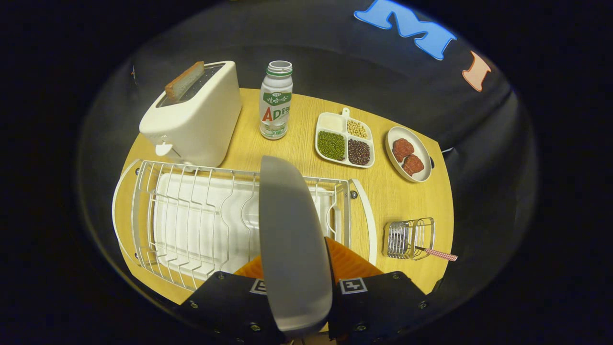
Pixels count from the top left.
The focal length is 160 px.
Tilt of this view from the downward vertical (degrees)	24
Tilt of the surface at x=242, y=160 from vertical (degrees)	90
